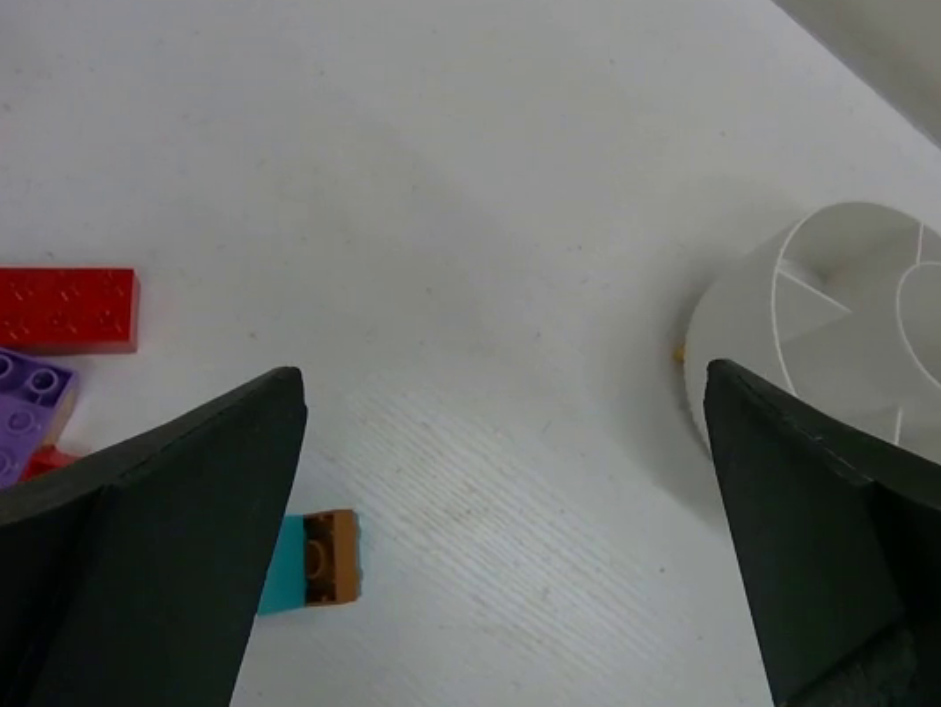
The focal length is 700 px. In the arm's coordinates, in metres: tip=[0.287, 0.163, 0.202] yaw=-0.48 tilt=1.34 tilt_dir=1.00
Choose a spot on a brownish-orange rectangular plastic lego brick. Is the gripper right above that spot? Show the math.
Brownish-orange rectangular plastic lego brick: at (332, 531)
Going straight down, the gripper lands at: (381, 504)
Gap right in the image ≈ -0.023 m
Gap up in the image ≈ -0.017 m
Image right, in the arm's axes = (cos(yaw), sin(yaw)) = (cos(-0.48), sin(-0.48)) = (0.887, -0.462)
Image up, in the arm's axes = (-sin(yaw), cos(yaw)) = (0.462, 0.887)
Move = gap right * image right + gap up * image up = -0.023 * (0.887, -0.462) + (-0.017) * (0.462, 0.887) = (-0.028, -0.004) m
Target = tip + move = (0.287, 0.163) + (-0.028, -0.004) = (0.259, 0.159) m
Length of the move = sqrt((-0.028)^2 + (-0.004)^2) = 0.028 m
Lined up (within 0.02 m)? 0.028 >= 0.02, so no
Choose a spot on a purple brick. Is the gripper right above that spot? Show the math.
Purple brick: at (18, 399)
Going straight down, the gripper lands at: (381, 504)
Gap right in the image ≈ -0.139 m
Gap up in the image ≈ 0.028 m
Image right, in the arm's axes = (cos(yaw), sin(yaw)) = (cos(-0.48), sin(-0.48)) = (0.887, -0.462)
Image up, in the arm's axes = (-sin(yaw), cos(yaw)) = (0.462, 0.887)
Move = gap right * image right + gap up * image up = -0.139 * (0.887, -0.462) + 0.028 * (0.462, 0.887) = (-0.110, 0.089) m
Target = tip + move = (0.287, 0.163) + (-0.110, 0.089) = (0.177, 0.252) m
Length of the move = sqrt((-0.110)^2 + 0.089^2) = 0.141 m
Lined up (within 0.02 m)? 0.141 >= 0.02, so no
